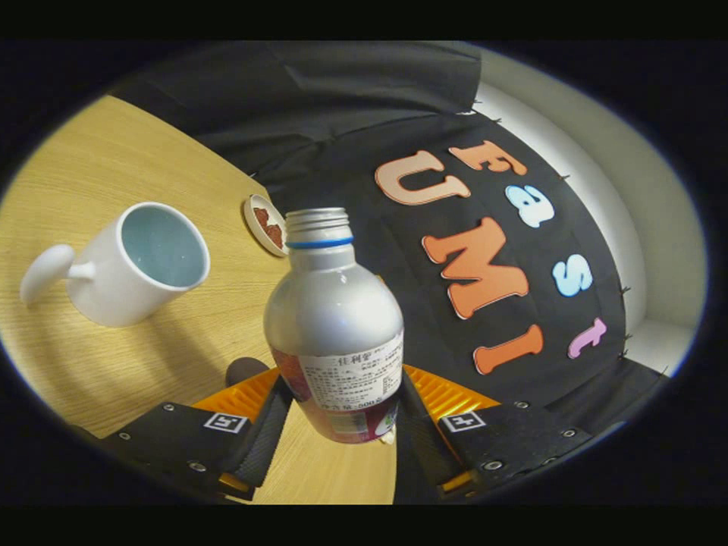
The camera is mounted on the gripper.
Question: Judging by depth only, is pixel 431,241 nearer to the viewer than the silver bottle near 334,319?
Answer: no

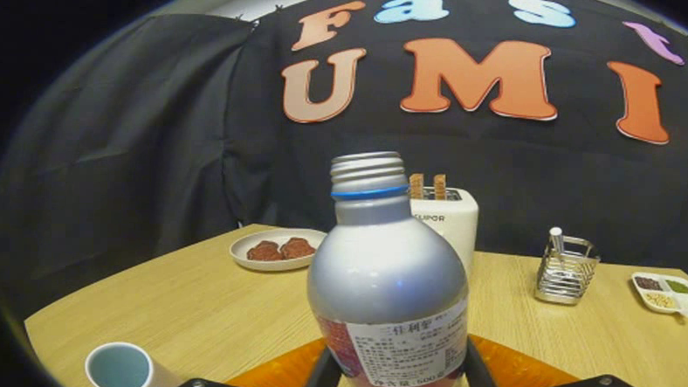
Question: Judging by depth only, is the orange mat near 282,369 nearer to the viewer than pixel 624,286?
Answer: yes

